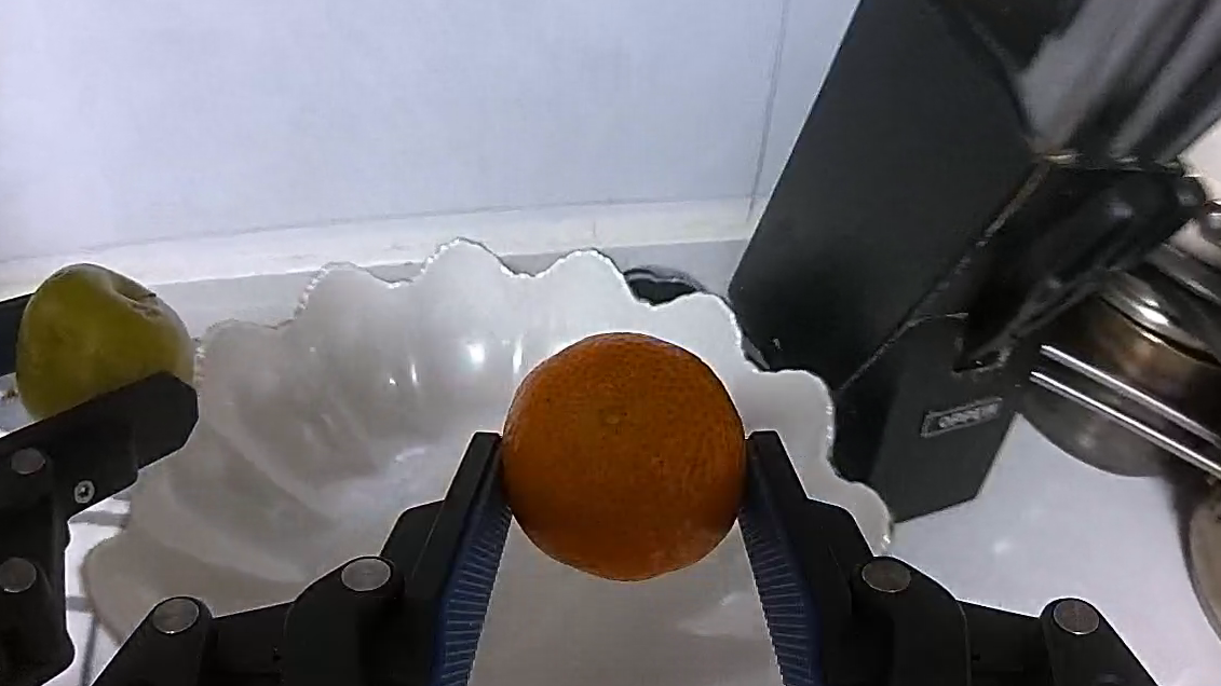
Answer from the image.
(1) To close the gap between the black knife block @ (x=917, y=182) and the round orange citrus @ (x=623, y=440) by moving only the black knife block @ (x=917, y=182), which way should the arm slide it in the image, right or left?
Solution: left
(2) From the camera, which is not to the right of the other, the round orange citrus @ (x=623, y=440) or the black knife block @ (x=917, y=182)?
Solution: the round orange citrus
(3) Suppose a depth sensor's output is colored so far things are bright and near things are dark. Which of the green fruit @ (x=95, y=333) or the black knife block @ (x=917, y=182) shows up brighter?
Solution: the black knife block
